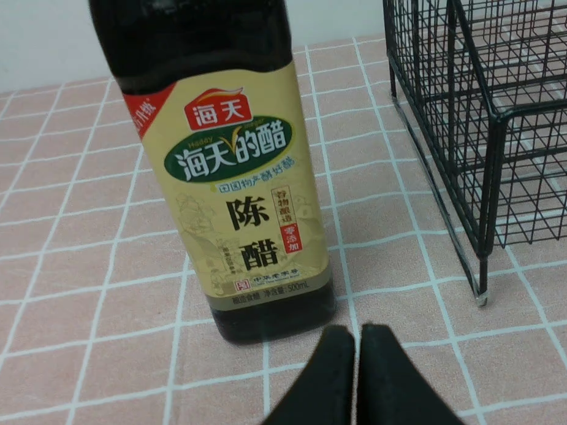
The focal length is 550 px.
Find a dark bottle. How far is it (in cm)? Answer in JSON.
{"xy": [199, 56], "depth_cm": 17.8}
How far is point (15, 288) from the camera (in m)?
0.335
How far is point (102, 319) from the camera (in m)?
0.311
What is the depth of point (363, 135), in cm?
43.4
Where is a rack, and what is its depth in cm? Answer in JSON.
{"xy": [523, 84], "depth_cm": 45.4}
